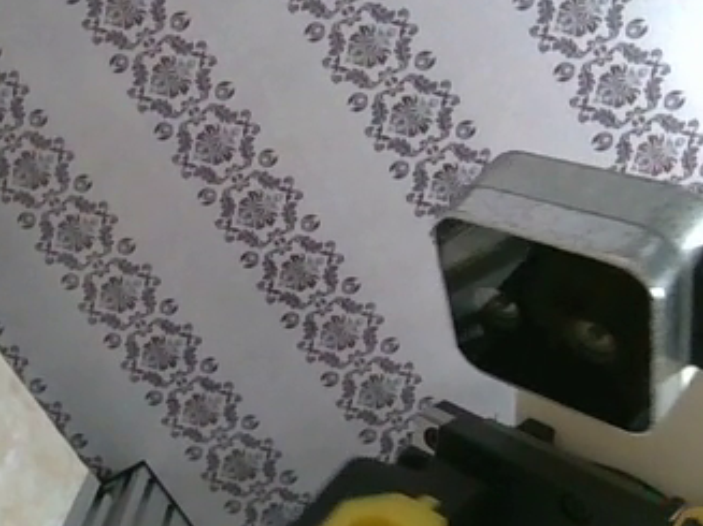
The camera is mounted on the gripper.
lens-to-point (321, 445) distance: 702 mm
3D dist point (476, 288) to point (168, 67): 496 mm
lens-to-point (658, 84) distance: 625 mm
farther target (point (587, 286), point (7, 454)): point (7, 454)
point (508, 181) camera range: 158 mm
3D dist point (587, 286) to point (658, 84): 528 mm
